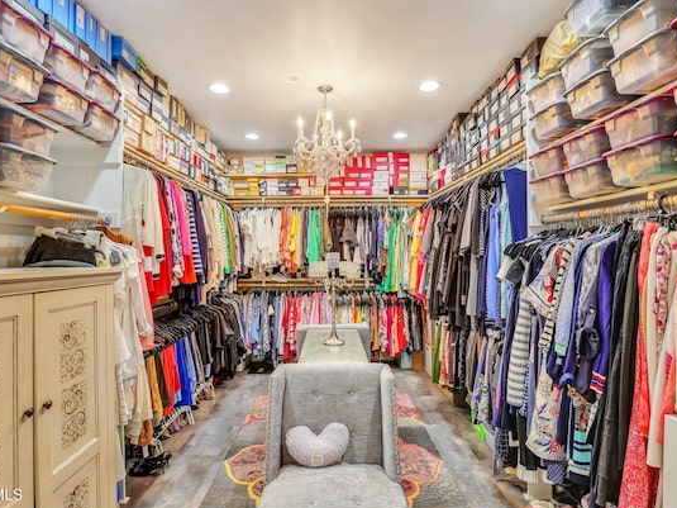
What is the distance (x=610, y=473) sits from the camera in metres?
1.43

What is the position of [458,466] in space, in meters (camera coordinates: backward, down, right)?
(-2.79, 1.41, 0.80)

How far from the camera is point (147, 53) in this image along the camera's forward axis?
2.80 meters

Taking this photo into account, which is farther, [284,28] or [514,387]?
[284,28]

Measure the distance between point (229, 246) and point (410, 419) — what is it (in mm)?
2480

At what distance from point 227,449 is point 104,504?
53.3 inches

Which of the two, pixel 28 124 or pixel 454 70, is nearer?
pixel 28 124

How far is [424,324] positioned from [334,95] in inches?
114

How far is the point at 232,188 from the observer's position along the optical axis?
533 centimetres

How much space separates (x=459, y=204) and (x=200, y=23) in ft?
7.14

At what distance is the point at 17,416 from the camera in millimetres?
1271

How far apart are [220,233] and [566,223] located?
297 centimetres

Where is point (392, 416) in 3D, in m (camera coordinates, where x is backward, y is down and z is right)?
(-1.80, 0.70, 0.23)

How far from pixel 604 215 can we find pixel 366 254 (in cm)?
303

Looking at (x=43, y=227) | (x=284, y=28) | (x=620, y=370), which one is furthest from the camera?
(x=284, y=28)

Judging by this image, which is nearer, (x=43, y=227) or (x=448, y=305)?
(x=43, y=227)

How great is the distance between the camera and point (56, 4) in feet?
6.69

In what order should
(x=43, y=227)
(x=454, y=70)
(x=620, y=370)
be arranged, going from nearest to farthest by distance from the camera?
(x=620, y=370) → (x=43, y=227) → (x=454, y=70)

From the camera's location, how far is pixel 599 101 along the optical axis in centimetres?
185

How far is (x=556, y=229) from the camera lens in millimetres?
2329

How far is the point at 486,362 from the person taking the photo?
276 centimetres

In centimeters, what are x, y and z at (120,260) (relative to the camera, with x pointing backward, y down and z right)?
(-216, 3, -116)

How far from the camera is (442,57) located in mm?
2922
